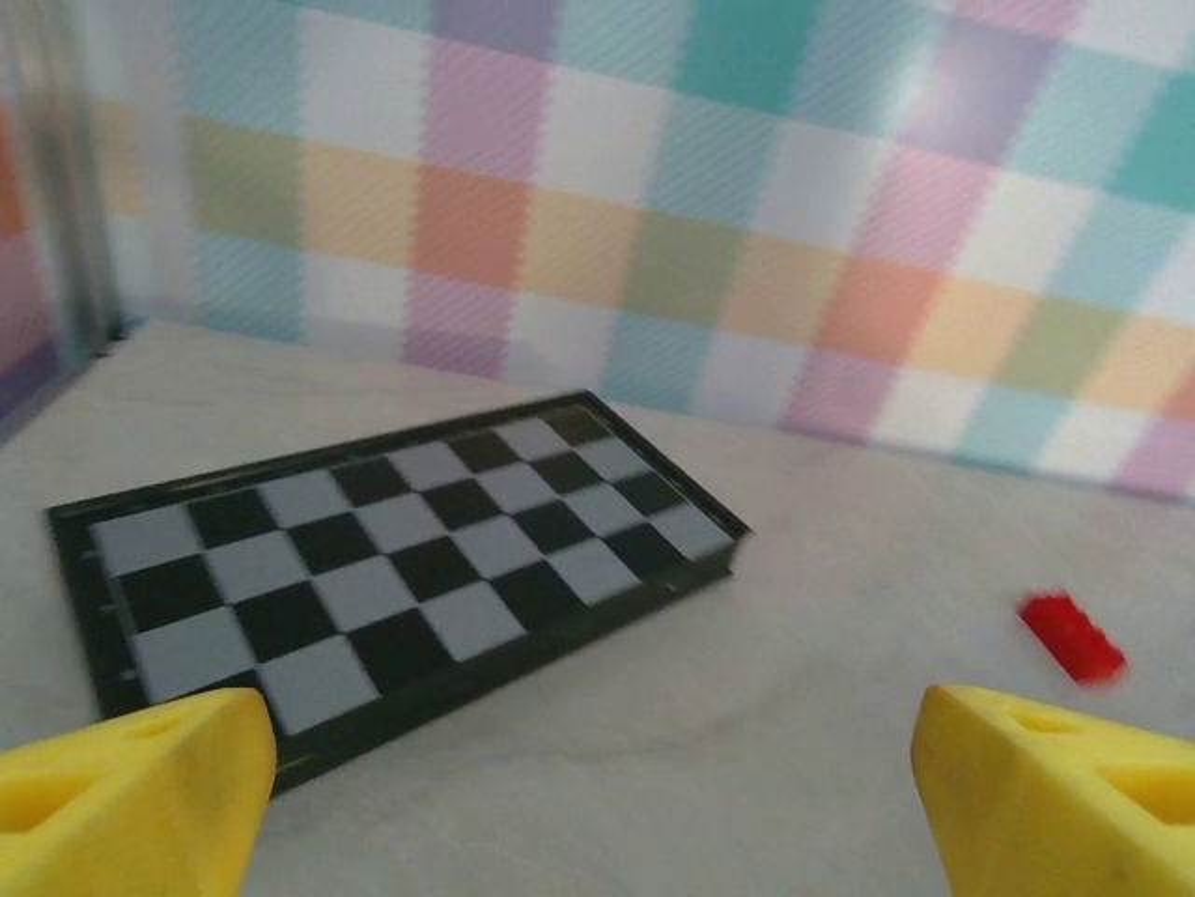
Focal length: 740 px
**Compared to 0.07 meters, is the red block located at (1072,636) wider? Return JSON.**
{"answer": false}

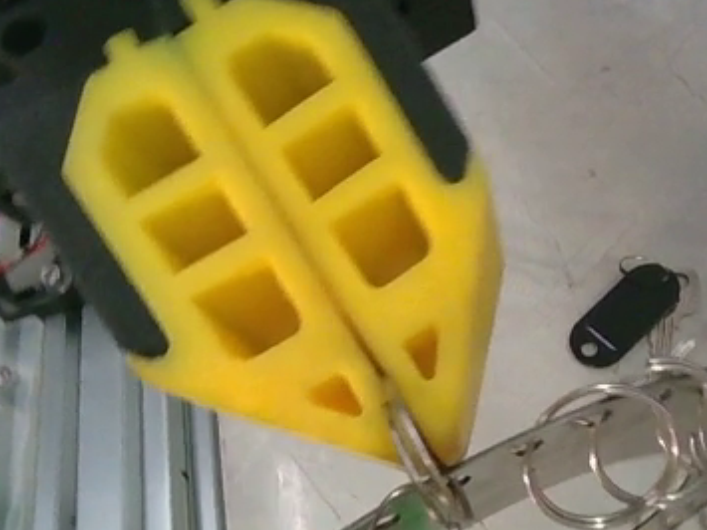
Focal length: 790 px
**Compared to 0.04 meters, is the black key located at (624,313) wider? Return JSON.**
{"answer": false}

